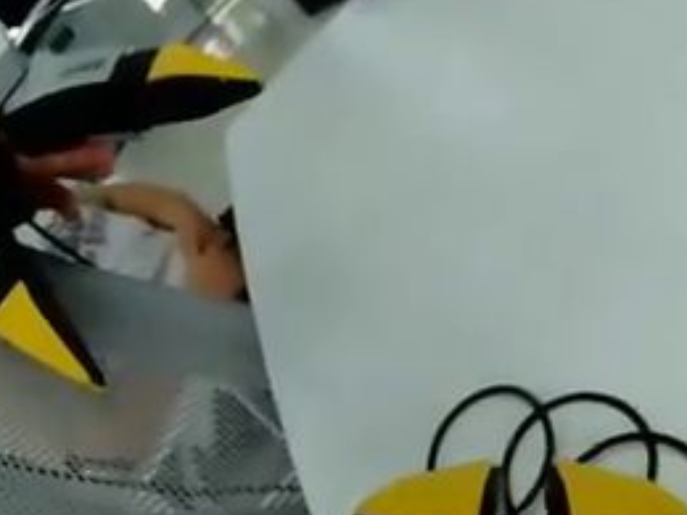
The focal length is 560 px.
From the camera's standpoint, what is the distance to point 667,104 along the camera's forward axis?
0.531ft

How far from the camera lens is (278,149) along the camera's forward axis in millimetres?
394

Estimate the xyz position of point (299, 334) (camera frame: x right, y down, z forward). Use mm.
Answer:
(-20, 34, 249)

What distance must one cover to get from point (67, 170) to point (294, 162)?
0.15 meters

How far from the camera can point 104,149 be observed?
0.815 ft

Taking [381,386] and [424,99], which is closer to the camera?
[381,386]

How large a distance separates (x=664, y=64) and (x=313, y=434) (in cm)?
19.4

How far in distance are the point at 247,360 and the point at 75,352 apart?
0.402 feet

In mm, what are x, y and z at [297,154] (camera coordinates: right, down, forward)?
(-32, -66, 363)

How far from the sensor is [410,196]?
9.54 inches

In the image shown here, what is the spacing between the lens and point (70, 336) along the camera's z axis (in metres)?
0.18

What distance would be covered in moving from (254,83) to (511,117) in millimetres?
107

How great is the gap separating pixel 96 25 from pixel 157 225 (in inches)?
200.71

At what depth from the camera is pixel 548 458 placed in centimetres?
13.4

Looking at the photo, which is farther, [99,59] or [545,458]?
[99,59]

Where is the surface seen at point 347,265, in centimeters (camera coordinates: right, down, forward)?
(0.2, 0.4, 25.0)

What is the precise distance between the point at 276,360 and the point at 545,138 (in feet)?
0.50

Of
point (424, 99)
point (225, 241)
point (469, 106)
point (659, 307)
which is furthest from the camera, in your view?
point (225, 241)

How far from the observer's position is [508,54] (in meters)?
0.25

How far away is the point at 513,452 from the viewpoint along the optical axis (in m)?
0.14

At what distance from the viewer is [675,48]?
0.17m

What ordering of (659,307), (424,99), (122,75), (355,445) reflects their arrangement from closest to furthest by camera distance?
1. (659,307)
2. (355,445)
3. (122,75)
4. (424,99)

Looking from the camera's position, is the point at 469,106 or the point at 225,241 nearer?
the point at 469,106
